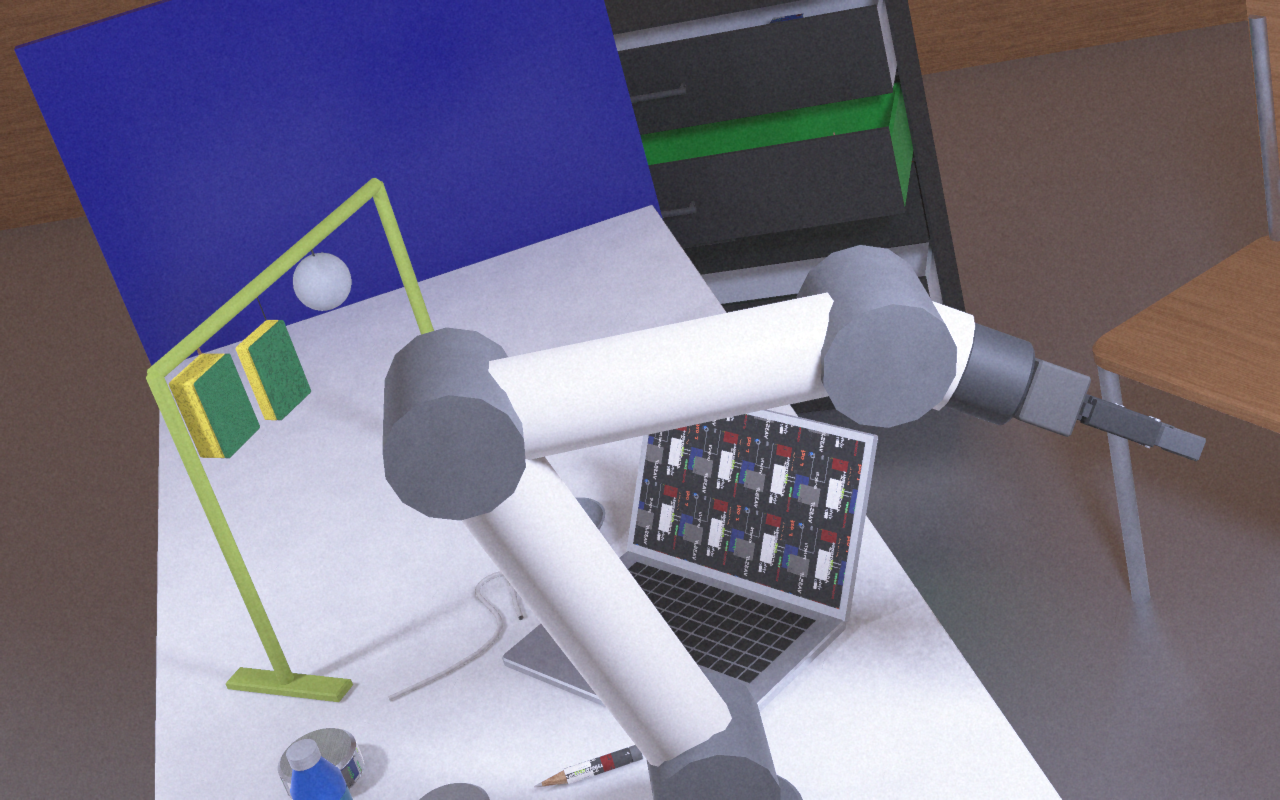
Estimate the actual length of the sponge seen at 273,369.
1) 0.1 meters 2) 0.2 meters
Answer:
1)
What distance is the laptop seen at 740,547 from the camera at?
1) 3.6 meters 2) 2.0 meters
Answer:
2)
